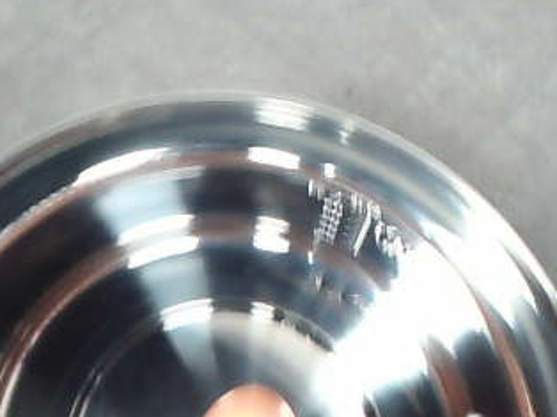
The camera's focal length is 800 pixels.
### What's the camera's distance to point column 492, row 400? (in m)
Approx. 0.267 meters.

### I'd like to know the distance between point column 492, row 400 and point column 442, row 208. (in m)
Approx. 0.068 meters.

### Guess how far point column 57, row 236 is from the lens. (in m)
Approx. 0.273 meters.

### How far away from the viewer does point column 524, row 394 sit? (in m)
Approx. 0.252 meters.

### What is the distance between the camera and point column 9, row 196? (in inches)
Approx. 10.0 inches.

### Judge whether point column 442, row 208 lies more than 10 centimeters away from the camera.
Yes.

